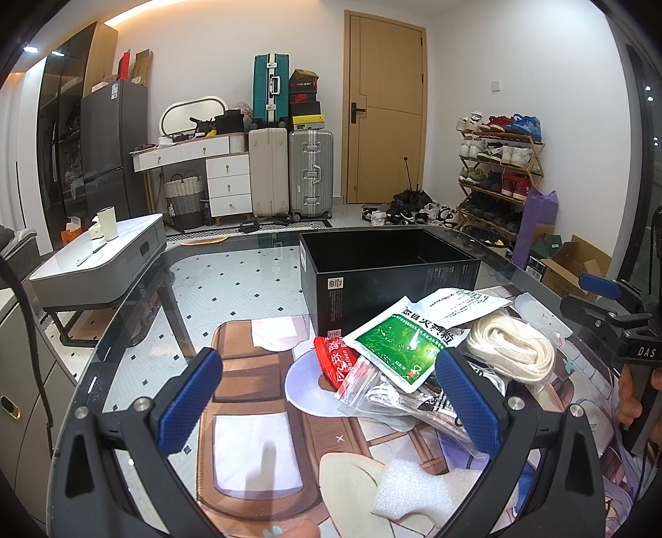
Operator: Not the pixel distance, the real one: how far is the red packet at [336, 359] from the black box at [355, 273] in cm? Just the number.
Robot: 6.9
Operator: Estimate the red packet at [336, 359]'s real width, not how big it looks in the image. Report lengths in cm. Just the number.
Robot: 2.7
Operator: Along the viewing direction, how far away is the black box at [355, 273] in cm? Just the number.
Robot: 20.2
